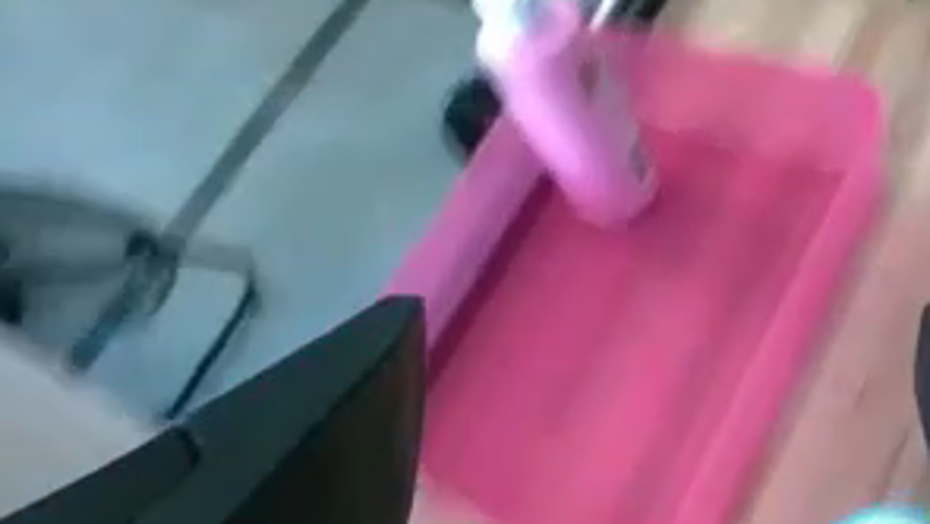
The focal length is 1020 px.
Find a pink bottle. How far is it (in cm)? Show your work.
Pixel: (565, 102)
Opposite edges: (510, 113), (603, 66)
Span in pixels = √((603 − 510)² + (113 − 66)²) = 104 px
True span ≈ 5.0 cm
Distance = focal length × true span ÷ span in pixels = 1020 × 5.0 ÷ 104 = 49.0 cm
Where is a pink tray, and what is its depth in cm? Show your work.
Pixel: (622, 336)
Opposite edges: (446, 201), (799, 368)
Span in pixels = √((799 − 446)² + (368 − 201)²) = 391 px
True span ≈ 19.6 cm
Distance = focal length × true span ÷ span in pixels = 1020 × 19.6 ÷ 391 = 51.1 cm
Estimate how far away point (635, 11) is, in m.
0.641
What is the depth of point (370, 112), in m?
2.058
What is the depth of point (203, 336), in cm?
182.5
